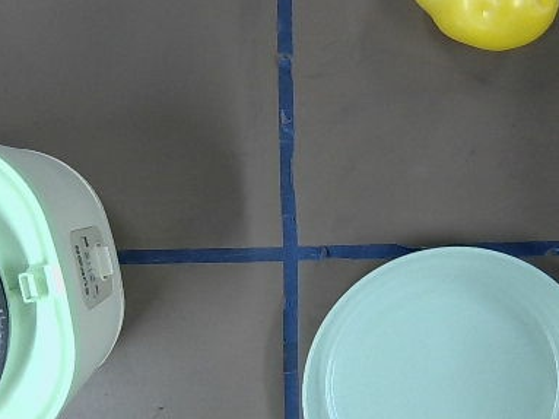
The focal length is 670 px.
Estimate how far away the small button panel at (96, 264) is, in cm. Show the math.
Real size ~ 4.4 cm
Endpoints: (88, 226), (104, 301)
Apparent size = sqrt((104 - 88)**2 + (301 - 226)**2) = 77 px
Distance = focal length * real size / apparent size = 670 * 4.4 / 77 = 38.3 cm
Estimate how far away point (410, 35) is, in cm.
45.2
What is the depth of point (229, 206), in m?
0.470
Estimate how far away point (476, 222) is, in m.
0.464
